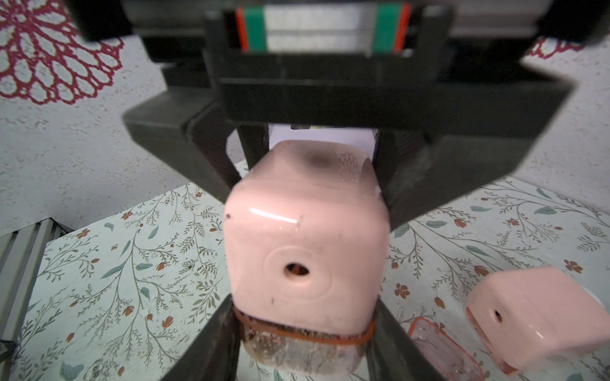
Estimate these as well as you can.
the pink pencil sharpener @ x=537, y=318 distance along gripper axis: 1.5 inches
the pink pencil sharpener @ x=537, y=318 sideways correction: 6.7 inches to the right
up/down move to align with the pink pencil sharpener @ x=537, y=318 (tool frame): 2.4 inches down
